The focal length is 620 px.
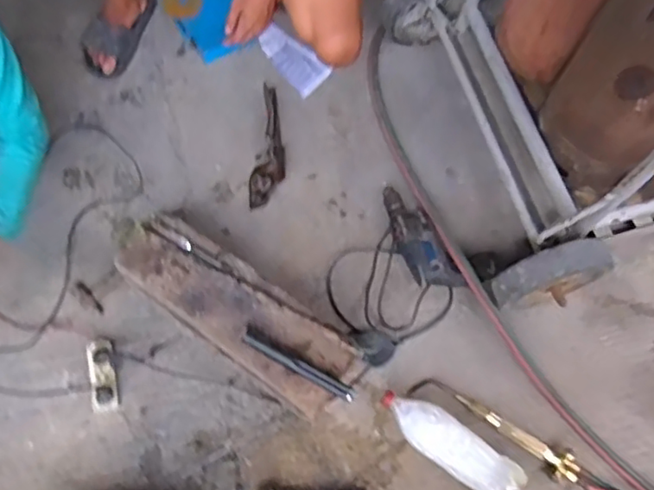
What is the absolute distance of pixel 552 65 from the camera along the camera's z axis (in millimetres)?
1364

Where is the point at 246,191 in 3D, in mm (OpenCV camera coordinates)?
(-190, -127, 1459)

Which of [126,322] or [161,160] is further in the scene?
[161,160]

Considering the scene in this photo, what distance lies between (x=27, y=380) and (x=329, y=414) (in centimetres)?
63.5

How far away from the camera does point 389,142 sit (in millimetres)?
1502

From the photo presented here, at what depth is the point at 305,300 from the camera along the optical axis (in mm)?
1347

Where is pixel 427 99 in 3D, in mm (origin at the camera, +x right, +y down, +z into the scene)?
(256, -371, 1581)

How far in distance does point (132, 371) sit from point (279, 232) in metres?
0.434

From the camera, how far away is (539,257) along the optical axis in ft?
3.934

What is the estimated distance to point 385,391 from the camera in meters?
1.290

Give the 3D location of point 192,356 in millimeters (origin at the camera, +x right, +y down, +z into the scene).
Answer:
(-288, 239, 1318)

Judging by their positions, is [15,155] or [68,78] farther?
[68,78]

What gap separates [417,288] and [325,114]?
503 mm

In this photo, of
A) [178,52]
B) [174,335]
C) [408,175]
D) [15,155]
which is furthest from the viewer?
[178,52]

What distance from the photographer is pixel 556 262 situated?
1180mm

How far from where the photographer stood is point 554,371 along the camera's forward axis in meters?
1.317

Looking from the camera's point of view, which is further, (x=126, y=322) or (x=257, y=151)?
(x=257, y=151)

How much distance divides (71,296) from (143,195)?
0.924ft

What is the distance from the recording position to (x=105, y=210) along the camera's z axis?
145.4 cm

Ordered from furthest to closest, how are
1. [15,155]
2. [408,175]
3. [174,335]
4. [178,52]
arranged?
1. [178,52]
2. [408,175]
3. [174,335]
4. [15,155]

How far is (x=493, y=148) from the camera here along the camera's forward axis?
54.72 inches

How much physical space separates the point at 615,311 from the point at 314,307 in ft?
2.233

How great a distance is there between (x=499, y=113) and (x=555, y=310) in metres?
0.453
